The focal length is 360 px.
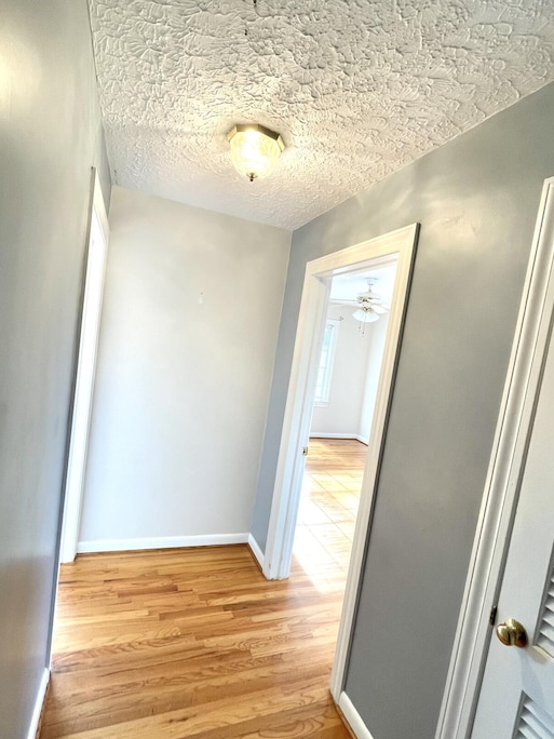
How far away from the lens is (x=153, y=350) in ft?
7.74

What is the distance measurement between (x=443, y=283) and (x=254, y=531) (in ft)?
7.15

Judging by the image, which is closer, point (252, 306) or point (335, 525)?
point (252, 306)

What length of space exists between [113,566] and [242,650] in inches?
39.5

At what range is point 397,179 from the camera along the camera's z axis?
1.56 m

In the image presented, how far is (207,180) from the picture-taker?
1.92m

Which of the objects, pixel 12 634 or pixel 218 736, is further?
pixel 218 736

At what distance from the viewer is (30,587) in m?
1.03

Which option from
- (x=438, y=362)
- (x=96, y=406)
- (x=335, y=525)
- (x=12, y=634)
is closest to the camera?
(x=12, y=634)

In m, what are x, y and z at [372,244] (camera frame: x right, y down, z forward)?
(0.44, -0.57, 1.67)

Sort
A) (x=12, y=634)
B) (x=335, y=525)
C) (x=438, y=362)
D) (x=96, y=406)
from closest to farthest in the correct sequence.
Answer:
(x=12, y=634) → (x=438, y=362) → (x=96, y=406) → (x=335, y=525)

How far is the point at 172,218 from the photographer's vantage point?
2.30 meters

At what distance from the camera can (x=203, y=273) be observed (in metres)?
2.40

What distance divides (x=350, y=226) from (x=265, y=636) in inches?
86.5

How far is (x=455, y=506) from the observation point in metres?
1.13

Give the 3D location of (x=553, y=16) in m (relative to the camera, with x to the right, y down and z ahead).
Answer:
(0.61, -0.78, 0.82)

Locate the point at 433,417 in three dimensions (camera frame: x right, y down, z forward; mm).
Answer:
(538, 167, 1243)

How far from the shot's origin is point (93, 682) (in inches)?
59.3

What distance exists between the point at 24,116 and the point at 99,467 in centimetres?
212

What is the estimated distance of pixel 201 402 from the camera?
2.51 meters

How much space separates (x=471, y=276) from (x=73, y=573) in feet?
8.51

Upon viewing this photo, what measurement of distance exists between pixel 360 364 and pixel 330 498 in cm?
353

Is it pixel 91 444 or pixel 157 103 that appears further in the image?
pixel 91 444
